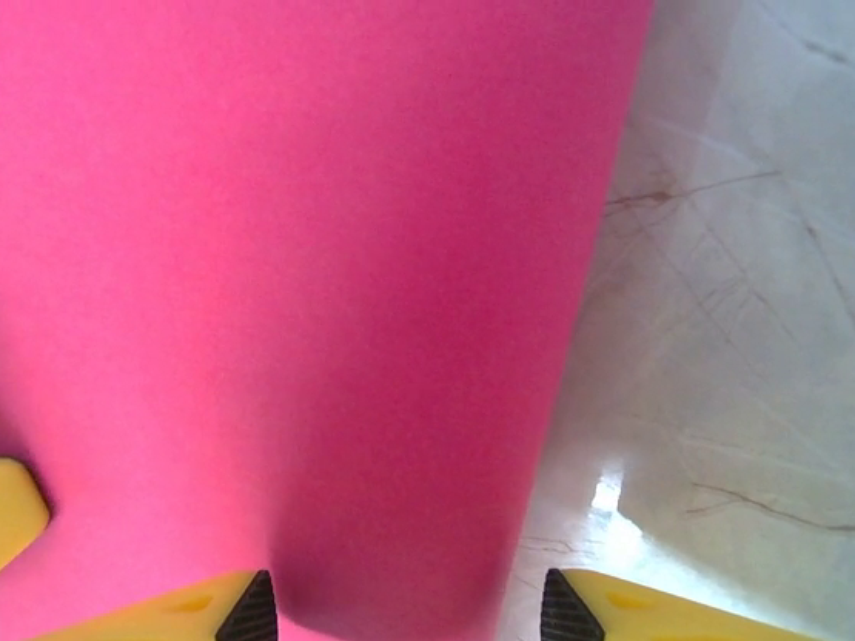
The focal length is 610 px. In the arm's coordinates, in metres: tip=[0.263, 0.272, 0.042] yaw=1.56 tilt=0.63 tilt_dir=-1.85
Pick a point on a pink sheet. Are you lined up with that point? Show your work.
Pink sheet: at (253, 253)
Where the gripper would land, going straight down: (454, 555)
Gap right in the picture ≈ -0.031 m
Gap up in the picture ≈ 0.051 m
Picture right, in the arm's axes = (cos(yaw), sin(yaw)) = (cos(1.56), sin(1.56)) = (0.011, 1.000)
Picture up, in the arm's axes = (-sin(yaw), cos(yaw)) = (-1.000, 0.011)
Move = gap right × picture right + gap up × picture up = -0.031 × (0.011, 1.000) + 0.051 × (-1.000, 0.011) = (-0.051, -0.030) m
Target = tip + move = (0.263, 0.272) + (-0.051, -0.030) = (0.212, 0.242) m
Distance to move = √((-0.051)² + (-0.030)²) = 0.059 m
Lined up (within 0.02 m)? 0.059 ≥ 0.02, so no
